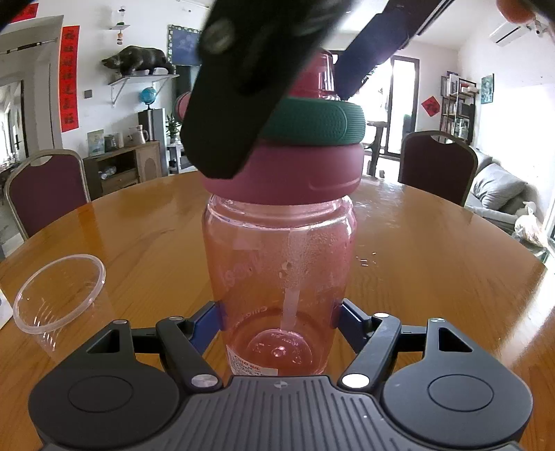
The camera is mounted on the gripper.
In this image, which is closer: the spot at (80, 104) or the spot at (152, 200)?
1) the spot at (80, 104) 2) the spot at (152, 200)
2)
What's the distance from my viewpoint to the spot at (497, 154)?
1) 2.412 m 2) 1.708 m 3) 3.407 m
1)
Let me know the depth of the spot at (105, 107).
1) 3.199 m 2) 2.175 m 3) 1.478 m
2)
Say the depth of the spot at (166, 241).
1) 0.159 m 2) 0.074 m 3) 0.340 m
3)
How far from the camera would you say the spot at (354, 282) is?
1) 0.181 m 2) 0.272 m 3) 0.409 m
2)
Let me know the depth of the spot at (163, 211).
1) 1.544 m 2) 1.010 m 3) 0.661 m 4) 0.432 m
4)
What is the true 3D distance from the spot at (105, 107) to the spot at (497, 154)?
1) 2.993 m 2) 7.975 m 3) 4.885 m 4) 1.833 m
3)
